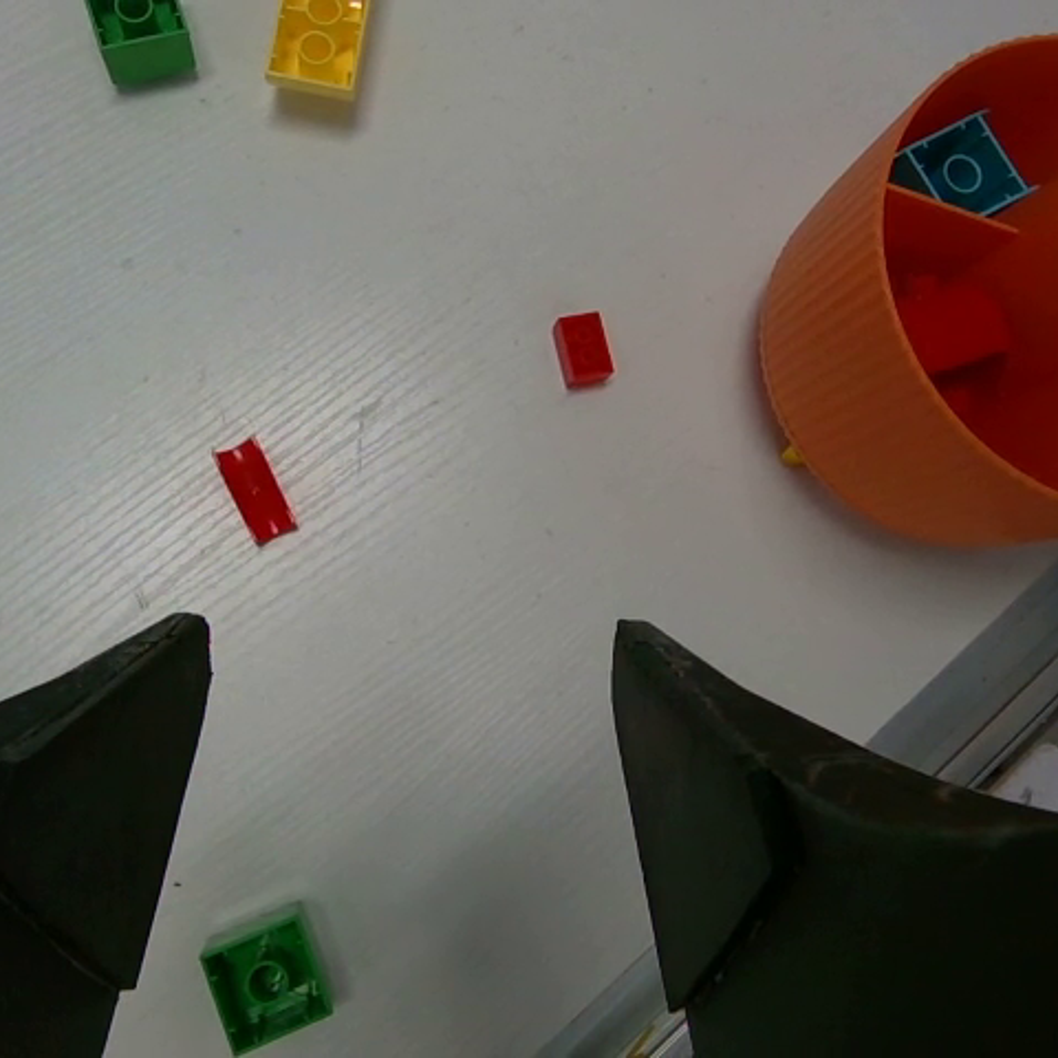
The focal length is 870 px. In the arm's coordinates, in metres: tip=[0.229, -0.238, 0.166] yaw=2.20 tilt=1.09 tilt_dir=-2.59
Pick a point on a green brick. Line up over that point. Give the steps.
Green brick: pixel (265, 975)
Going straight down, the gripper lands at: (361, 672)
Offset right in the picture ≈ -0.028 m
Offset up in the picture ≈ -0.093 m
Picture right, in the arm's axes = (cos(yaw), sin(yaw)) = (cos(2.20), sin(2.20)) = (-0.589, 0.808)
Picture up, in the arm's axes = (-sin(yaw), cos(yaw)) = (-0.808, -0.589)
Move = offset right * picture right + offset up * picture up = -0.028 * (-0.589, 0.808) + (-0.093) * (-0.808, -0.589) = (0.092, 0.032) m
New position = tip + move = (0.229, -0.238) + (0.092, 0.032) = (0.321, -0.206) m
Length of the move = sqrt(0.092^2 + 0.032^2) = 0.097 m
Already lined up (within 0.02 m)? 0.097 >= 0.02, so no
